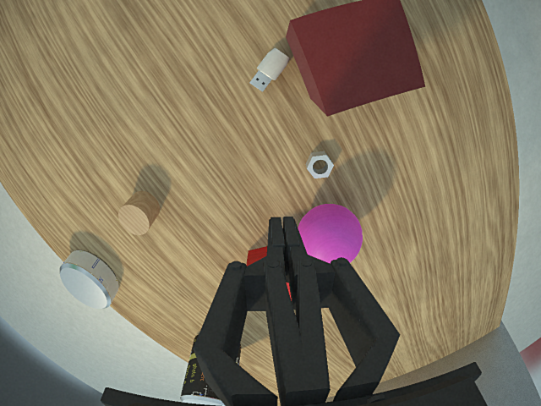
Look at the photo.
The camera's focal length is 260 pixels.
The distance from the camera to the ball at pixel [331, 233] is 19.0 cm.
The distance separating the nut at pixel [322, 171] and the block at pixel [355, 54] is roughly 11.5 cm.
The camera sees the point at [512, 221] at a depth of 23.9 cm.
As for the block at pixel [355, 54] and the USB stick at pixel [270, 68], the farther away is the USB stick.
The depth of the can at pixel [89, 279] minus the depth of the nut at pixel [322, 171] comes out to 4.2 cm.
The extra depth of the point at [450, 299] over the point at [140, 39] is 14.5 cm.
Of the point at [331, 177] and the point at [379, 241], the one in front from the camera's view is the point at [331, 177].
